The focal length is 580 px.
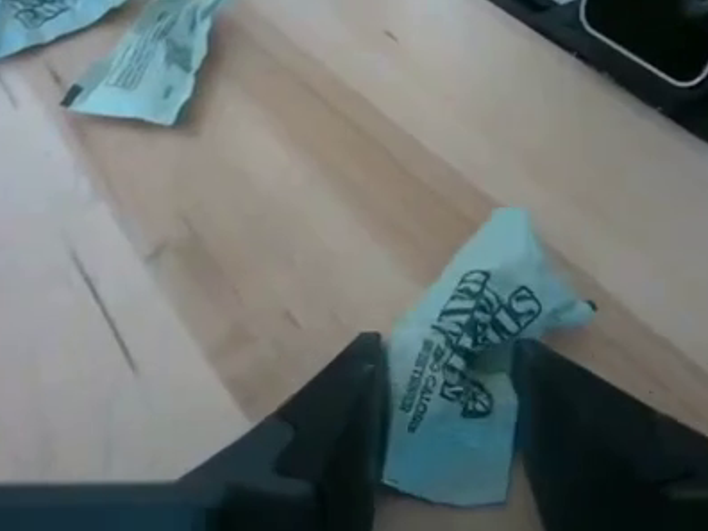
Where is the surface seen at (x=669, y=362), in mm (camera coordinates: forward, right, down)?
(114, 65, 20)

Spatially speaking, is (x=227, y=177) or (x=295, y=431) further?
(x=227, y=177)

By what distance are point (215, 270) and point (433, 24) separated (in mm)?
113

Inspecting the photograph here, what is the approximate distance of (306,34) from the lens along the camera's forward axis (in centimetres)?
17.8

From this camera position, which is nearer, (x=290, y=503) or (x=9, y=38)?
(x=290, y=503)

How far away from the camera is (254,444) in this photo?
0.067 meters

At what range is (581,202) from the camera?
5.50 inches

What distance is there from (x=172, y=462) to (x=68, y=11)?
14.2 cm

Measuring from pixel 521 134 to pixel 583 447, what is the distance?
0.335 ft

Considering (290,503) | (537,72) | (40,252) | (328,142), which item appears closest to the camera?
(290,503)

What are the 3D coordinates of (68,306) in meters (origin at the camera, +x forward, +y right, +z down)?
(0.120, -0.057, 0.008)

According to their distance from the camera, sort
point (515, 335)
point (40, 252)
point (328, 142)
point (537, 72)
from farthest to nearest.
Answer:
1. point (537, 72)
2. point (328, 142)
3. point (40, 252)
4. point (515, 335)

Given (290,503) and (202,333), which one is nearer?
(290,503)

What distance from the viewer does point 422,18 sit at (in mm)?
186

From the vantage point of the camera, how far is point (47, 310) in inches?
4.71

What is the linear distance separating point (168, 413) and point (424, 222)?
0.068 m

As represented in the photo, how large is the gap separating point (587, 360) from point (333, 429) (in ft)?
0.220

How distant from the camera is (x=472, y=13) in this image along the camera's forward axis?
0.189m

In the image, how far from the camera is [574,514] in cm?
7.6

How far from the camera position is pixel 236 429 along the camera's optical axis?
0.346 ft

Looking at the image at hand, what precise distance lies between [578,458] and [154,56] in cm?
14.7

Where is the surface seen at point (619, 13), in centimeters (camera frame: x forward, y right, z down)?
(15.4, 7.3, -7.0)

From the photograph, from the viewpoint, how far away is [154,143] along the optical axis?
0.148 metres
